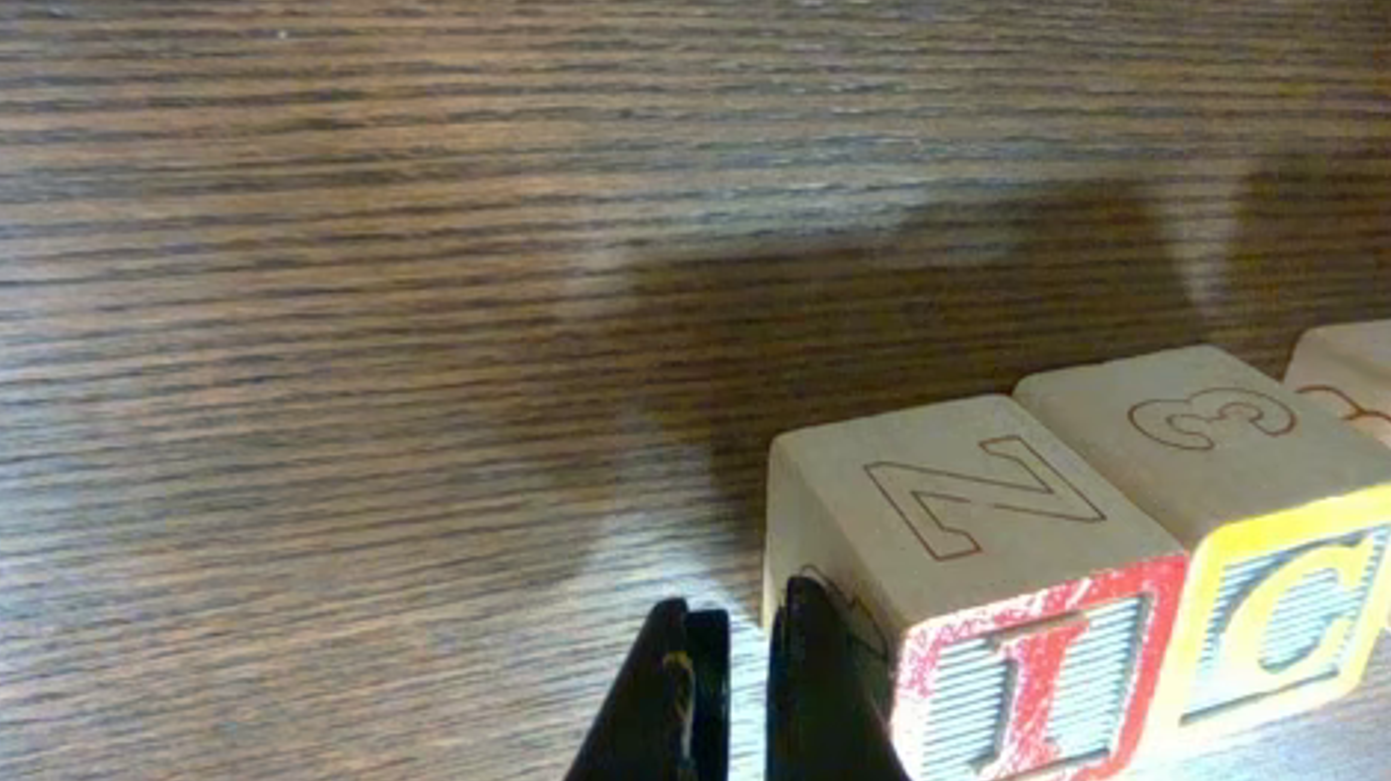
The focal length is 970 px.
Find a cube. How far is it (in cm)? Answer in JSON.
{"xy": [1001, 575], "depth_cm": 8.4}
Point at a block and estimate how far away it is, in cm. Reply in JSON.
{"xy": [1285, 498], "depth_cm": 9.3}
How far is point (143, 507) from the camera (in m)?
0.09
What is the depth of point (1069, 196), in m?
0.10
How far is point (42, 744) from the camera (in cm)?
9.3
